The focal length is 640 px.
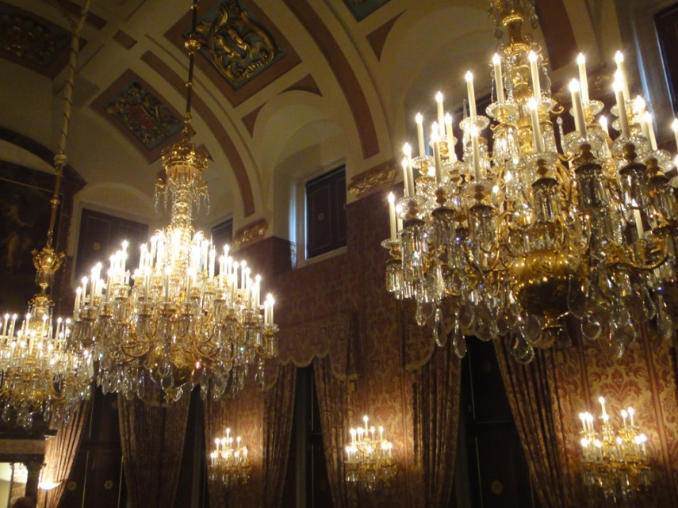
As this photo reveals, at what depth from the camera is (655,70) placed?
6374 millimetres

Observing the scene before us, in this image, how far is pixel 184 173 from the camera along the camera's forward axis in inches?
229

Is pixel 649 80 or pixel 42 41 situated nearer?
pixel 649 80

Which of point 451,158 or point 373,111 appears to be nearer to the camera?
point 451,158

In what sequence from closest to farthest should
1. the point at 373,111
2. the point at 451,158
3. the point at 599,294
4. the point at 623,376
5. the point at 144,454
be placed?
the point at 599,294
the point at 451,158
the point at 623,376
the point at 373,111
the point at 144,454

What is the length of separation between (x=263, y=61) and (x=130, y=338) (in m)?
5.22

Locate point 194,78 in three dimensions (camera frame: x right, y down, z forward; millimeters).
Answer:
(-2199, -2669, 9601)

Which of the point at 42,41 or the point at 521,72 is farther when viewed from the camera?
the point at 42,41

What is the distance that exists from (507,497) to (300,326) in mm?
3334

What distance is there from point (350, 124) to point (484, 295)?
16.8ft

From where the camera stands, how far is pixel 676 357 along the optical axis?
5.24m

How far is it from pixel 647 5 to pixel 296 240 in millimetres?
5480

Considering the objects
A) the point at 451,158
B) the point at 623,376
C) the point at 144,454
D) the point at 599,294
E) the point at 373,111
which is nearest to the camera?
the point at 599,294

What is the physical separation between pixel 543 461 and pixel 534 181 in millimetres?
3288

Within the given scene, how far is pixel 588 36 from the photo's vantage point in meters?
6.21

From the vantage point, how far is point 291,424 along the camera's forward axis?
836cm

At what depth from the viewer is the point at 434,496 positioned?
645 cm

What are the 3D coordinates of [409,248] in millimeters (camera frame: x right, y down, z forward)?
(402, -32, 3656)

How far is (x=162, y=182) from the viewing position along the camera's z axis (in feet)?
21.0

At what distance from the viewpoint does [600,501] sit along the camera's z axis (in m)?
5.28

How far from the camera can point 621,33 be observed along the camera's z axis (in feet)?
20.3

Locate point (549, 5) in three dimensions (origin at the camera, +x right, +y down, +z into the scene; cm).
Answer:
(209, -248, 643)

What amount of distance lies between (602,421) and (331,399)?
3.38m
